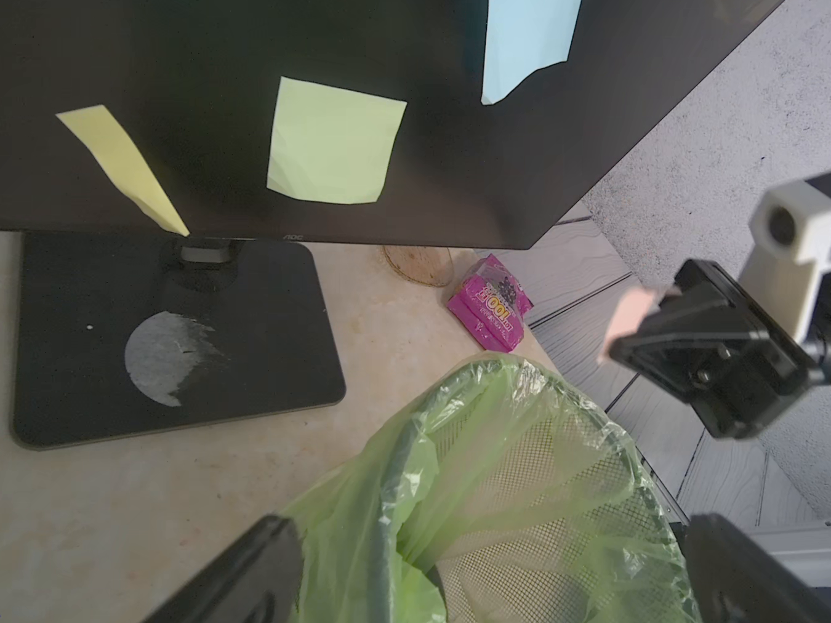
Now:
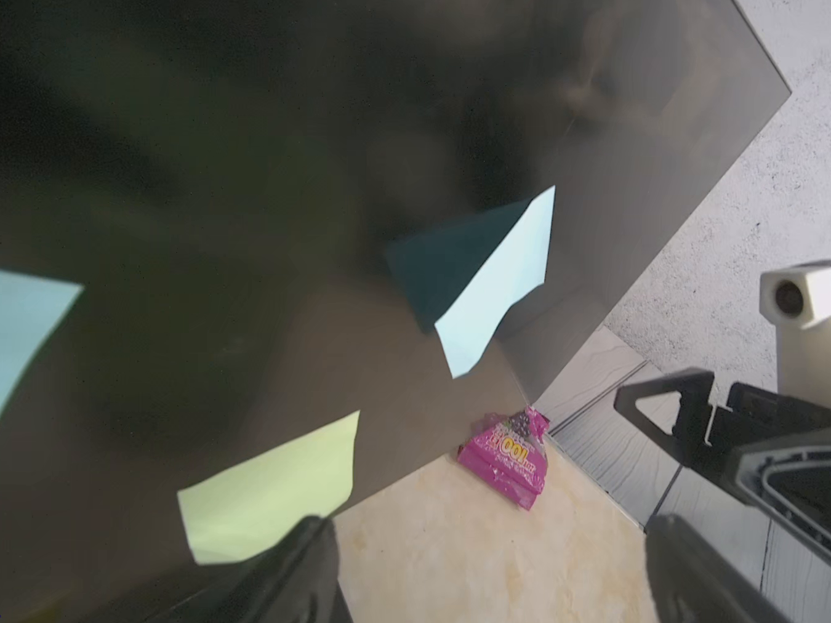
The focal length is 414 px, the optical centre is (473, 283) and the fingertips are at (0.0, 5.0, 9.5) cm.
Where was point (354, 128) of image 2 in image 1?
out of view
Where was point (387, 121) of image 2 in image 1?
out of view
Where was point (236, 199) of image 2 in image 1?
out of view
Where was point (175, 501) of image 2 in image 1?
[277, 85]
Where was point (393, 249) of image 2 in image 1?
out of view
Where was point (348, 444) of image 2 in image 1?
[391, 137]
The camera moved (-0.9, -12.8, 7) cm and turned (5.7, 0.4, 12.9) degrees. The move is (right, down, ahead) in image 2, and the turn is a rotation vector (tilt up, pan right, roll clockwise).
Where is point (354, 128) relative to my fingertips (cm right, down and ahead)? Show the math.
In image 1: out of view, so can't triangulate
Estimated depth ~ 9.9 cm
Right of the camera ~ -2.8 cm
Down from the camera ~ -3.5 cm
From the fingertips = (right, down, depth) - fingertips = (-2.8, -3.5, 9.9) - (0.0, 5.0, 9.5) = (-2.8, -8.5, 0.4) cm
Between the fingers? no
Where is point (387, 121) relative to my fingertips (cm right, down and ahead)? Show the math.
In image 1: out of view, so can't triangulate
Estimated depth ~ 10.3 cm
Right of the camera ~ -2.2 cm
Down from the camera ~ -3.8 cm
From the fingertips = (right, down, depth) - fingertips = (-2.2, -3.8, 10.3) - (0.0, 5.0, 9.5) = (-2.2, -8.8, 0.8) cm
Between the fingers? no
